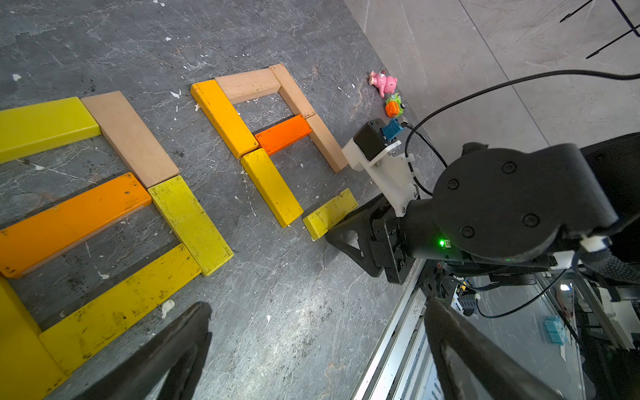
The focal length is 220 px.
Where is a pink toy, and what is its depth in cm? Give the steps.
Position in the image: (385, 82)
Edge pixels: (369, 75), (394, 90)
Size in the image = √((394 - 369)² + (90 - 75)²) = 29 px
Physical size ≈ 6.7 cm
Depth = focal length × physical size / size in the image = 220 × 6.7 / 29 = 50.8 cm
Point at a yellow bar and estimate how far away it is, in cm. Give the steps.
Position in the image: (178, 206)
Edge pixels: (162, 182), (220, 266)
Size in the image = √((220 - 162)² + (266 - 182)²) = 102 px
Physical size ≈ 8.8 cm
Depth = focal length × physical size / size in the image = 220 × 8.8 / 102 = 19.0 cm
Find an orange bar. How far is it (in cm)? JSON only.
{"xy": [290, 131], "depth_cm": 30.7}
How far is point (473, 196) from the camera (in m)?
0.121
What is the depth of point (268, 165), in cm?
26.9
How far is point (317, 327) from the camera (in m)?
0.249
